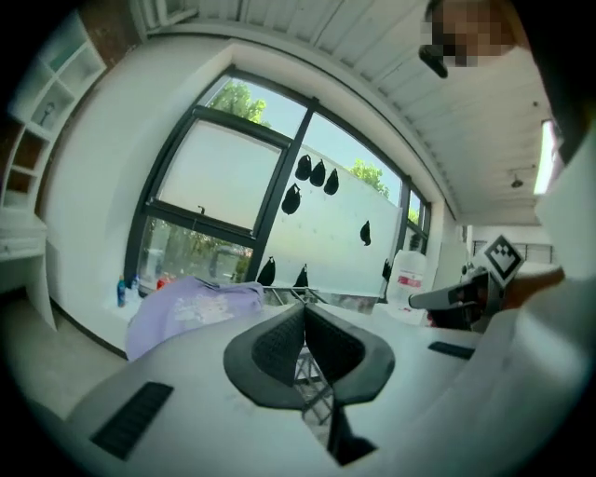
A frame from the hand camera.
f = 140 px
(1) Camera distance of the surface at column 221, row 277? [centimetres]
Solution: 94.9 cm
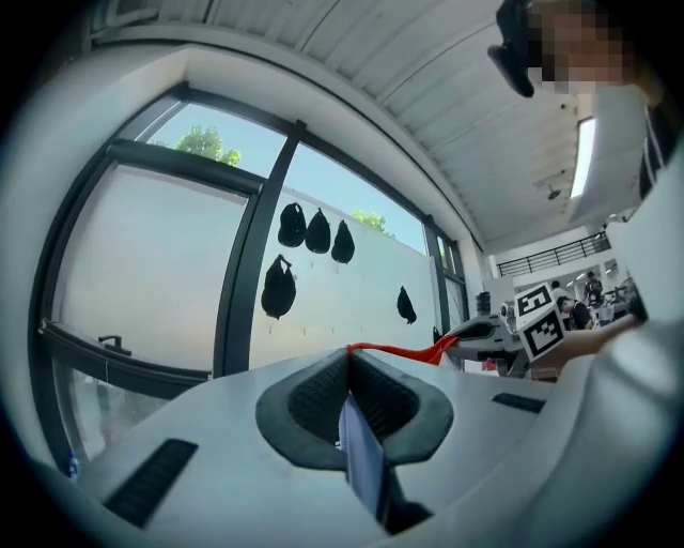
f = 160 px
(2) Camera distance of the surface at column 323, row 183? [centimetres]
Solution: 98.0 cm
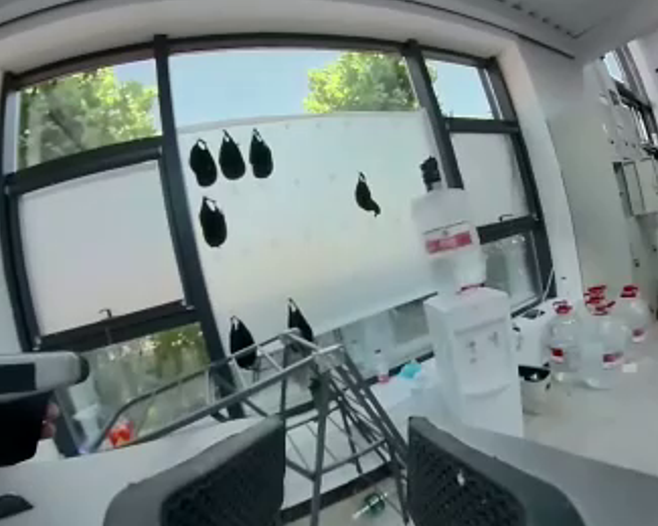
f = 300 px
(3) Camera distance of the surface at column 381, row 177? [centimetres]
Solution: 186.5 cm
